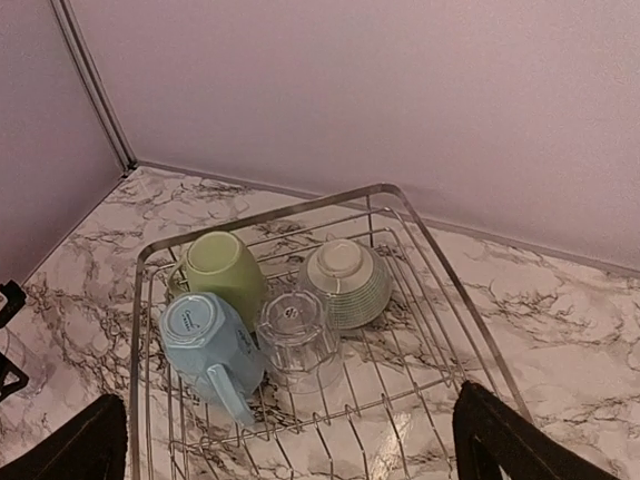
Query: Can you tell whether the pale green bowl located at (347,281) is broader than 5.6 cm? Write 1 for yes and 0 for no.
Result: 1
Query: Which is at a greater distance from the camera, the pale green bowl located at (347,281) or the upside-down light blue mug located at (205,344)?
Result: the pale green bowl
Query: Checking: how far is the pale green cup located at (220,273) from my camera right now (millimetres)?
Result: 356 mm
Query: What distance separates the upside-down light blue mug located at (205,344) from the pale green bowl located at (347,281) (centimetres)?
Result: 16.4 cm
